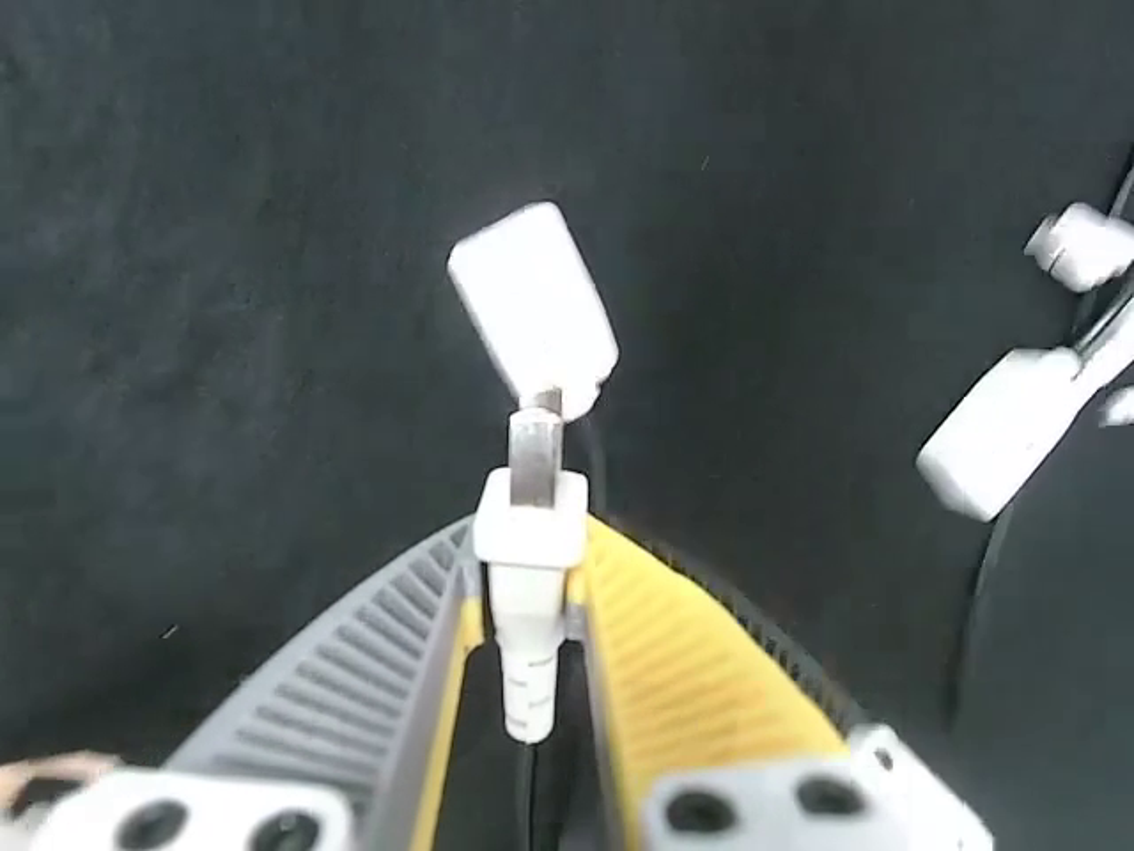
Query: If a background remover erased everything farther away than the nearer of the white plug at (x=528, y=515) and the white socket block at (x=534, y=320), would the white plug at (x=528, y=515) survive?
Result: yes
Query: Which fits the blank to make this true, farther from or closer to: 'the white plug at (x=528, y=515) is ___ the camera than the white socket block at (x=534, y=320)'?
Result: closer to
